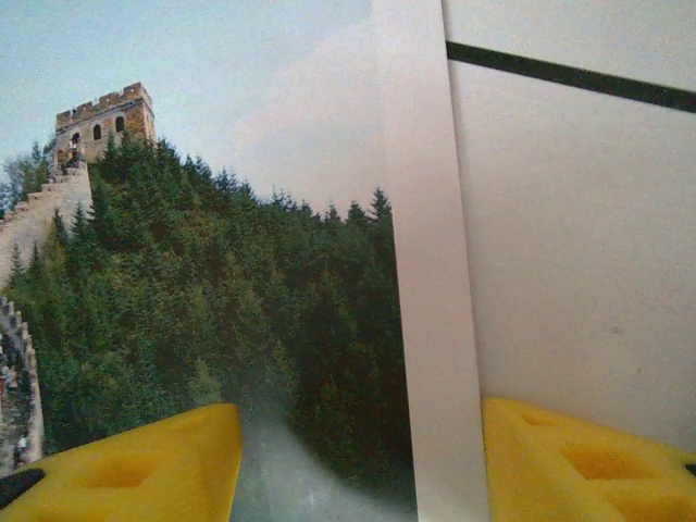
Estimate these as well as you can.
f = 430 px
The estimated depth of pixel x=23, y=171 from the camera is 14.8 centimeters.
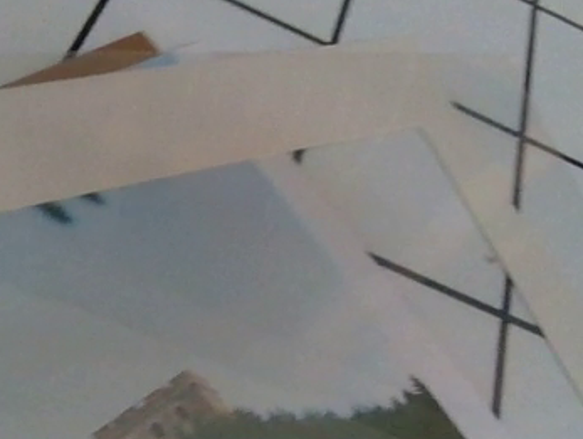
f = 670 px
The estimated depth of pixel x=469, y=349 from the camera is 26.0 centimeters.
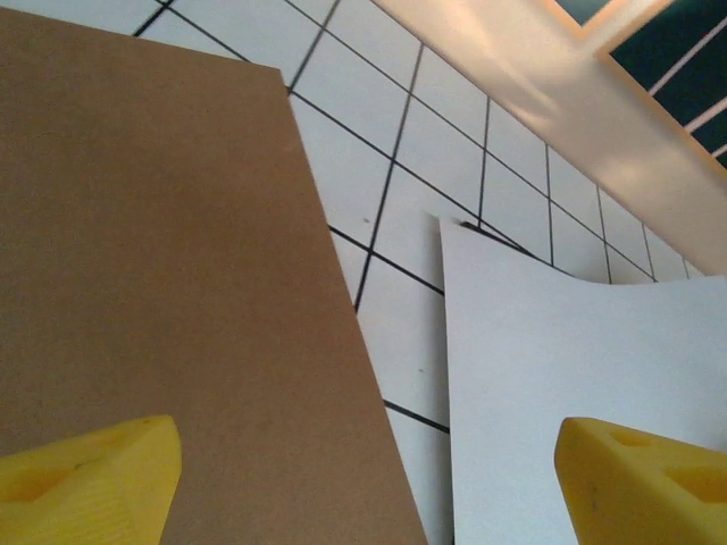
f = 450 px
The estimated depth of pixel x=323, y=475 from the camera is 23.5 centimeters.
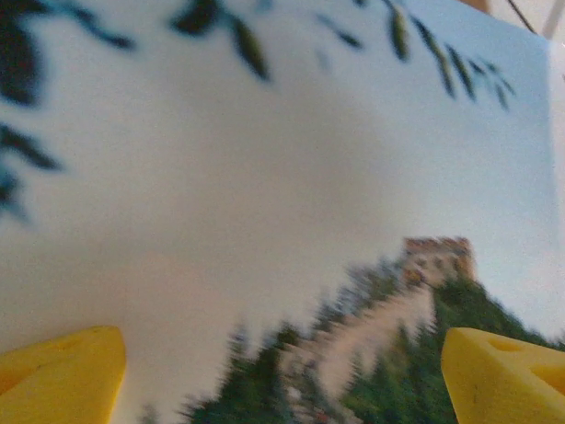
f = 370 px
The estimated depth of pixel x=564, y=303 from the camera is 19.2 centimeters.
